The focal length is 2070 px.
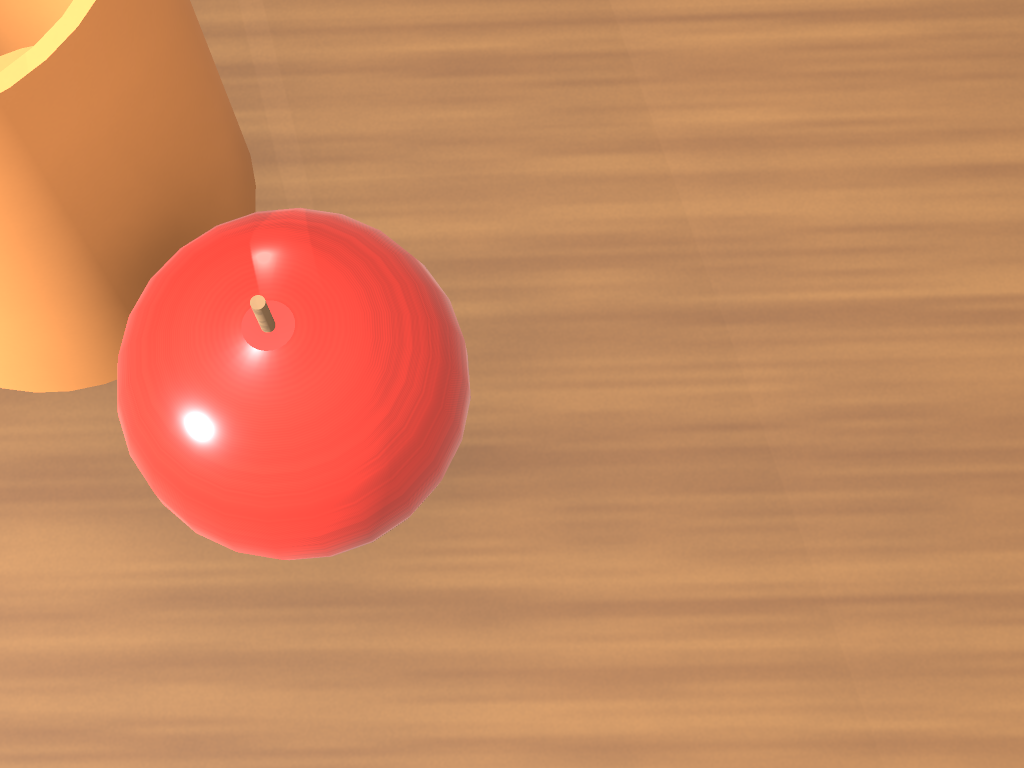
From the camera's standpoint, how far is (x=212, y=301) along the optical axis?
343 millimetres

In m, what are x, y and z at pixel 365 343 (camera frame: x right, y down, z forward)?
(-0.024, -0.007, 0.341)

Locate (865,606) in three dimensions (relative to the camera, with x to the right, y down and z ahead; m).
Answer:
(0.064, 0.040, 0.377)

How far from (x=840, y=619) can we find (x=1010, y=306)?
7.0 cm

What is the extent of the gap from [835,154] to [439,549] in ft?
0.36

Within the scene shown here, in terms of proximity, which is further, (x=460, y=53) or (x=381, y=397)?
(x=460, y=53)

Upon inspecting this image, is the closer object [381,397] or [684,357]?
[381,397]

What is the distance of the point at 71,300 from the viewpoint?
0.36 m

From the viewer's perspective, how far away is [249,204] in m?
0.40

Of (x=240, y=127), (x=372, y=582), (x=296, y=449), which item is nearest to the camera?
(x=296, y=449)

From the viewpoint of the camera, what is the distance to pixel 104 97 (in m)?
0.32

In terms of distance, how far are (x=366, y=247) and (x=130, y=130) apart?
4.5 centimetres

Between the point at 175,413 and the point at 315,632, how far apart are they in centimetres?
6.0

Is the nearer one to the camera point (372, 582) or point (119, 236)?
point (119, 236)

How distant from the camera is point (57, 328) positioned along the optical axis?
1.216 feet

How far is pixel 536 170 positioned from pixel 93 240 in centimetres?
9.9

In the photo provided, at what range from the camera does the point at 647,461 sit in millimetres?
388

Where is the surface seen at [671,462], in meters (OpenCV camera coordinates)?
(0.030, 0.015, 0.388)

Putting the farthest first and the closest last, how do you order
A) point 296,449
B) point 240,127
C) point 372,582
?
point 240,127, point 372,582, point 296,449

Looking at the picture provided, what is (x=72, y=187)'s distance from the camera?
330mm

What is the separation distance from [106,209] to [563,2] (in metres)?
0.12

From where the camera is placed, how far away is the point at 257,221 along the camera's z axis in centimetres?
35.5

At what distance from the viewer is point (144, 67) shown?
327mm
